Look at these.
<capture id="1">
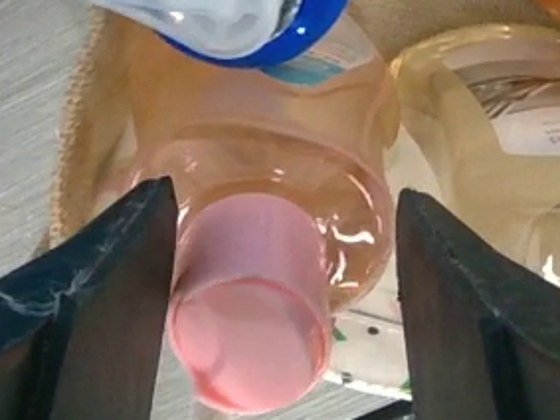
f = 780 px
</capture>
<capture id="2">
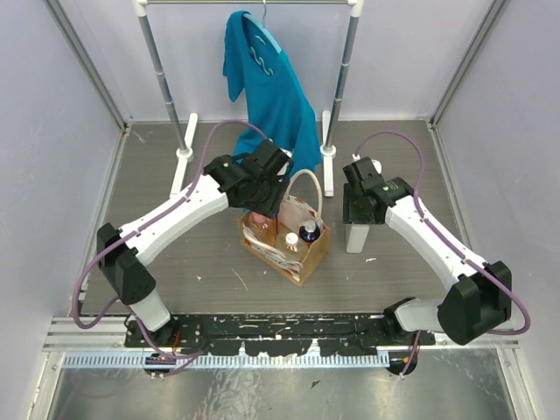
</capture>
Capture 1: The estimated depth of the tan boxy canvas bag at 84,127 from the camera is 181 mm.
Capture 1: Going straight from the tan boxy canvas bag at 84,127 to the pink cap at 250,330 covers 71 mm.
